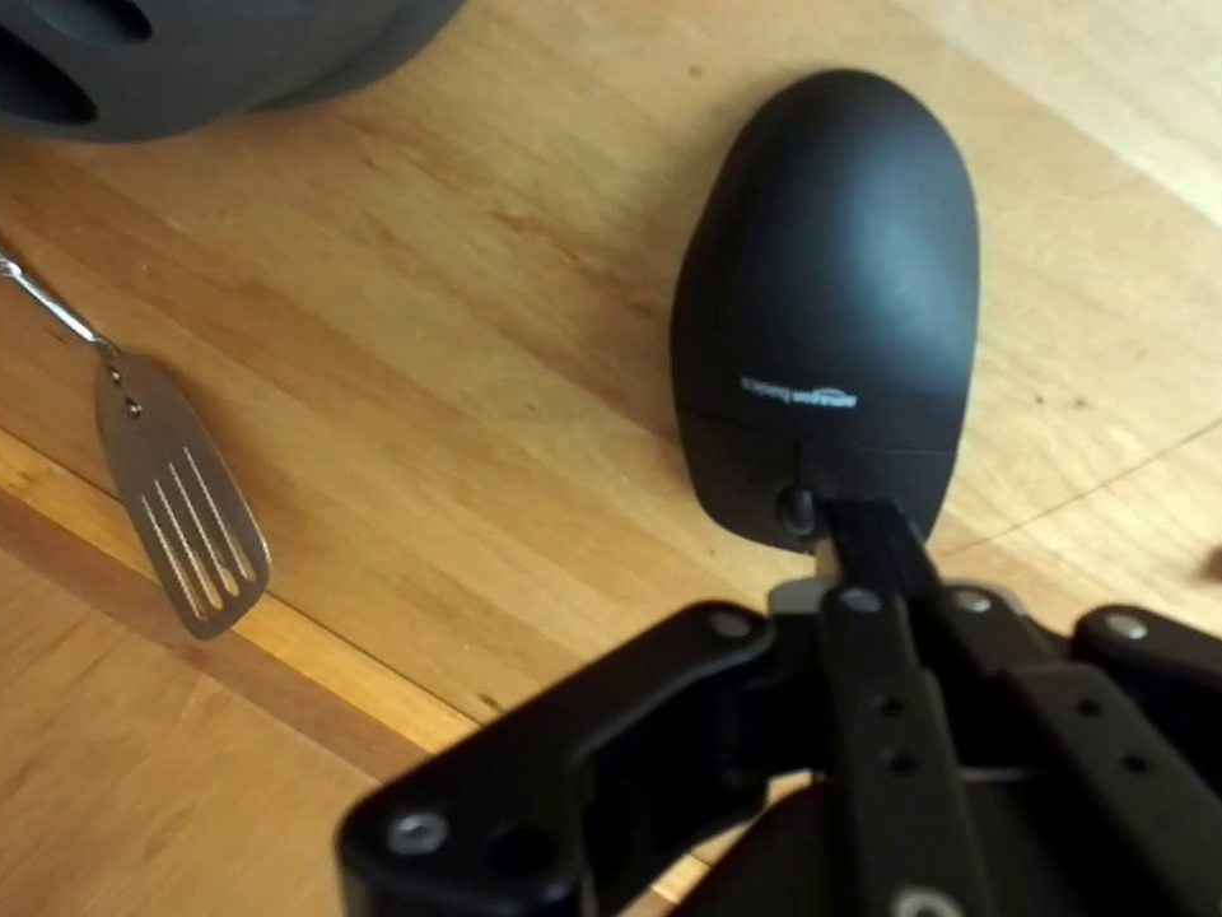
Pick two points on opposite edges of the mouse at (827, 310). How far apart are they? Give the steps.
True size ≈ 5.7 cm
Edge pixels: (674, 295), (976, 326)
Size in the image = √((976 - 674)² + (326 - 295)²) = 304 px
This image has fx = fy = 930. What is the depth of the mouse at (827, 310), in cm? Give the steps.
Depth = focal length × true size / size in the image = 930 × 5.7 / 304 = 17.4 cm
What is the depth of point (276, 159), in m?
0.23
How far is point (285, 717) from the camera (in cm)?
34.5
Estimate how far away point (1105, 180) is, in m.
0.17
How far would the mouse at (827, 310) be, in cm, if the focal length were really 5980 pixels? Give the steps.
Depth = focal length × true size / size in the image = 5980 × 5.7 / 304 = 112.1 cm
